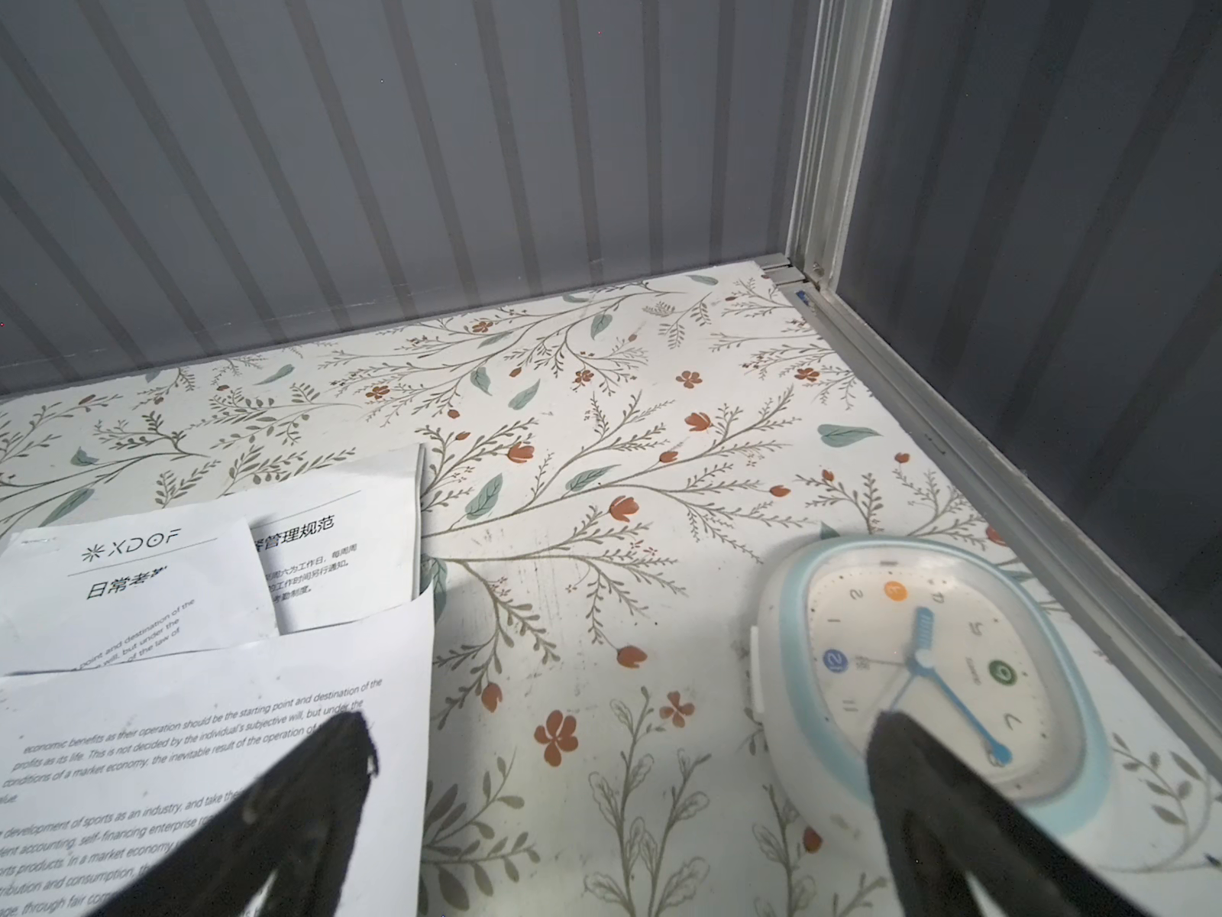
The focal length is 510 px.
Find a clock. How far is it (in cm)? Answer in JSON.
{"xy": [894, 622], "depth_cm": 17.8}
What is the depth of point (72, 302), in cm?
39.8
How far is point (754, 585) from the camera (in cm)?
22.6
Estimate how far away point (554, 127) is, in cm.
38.9
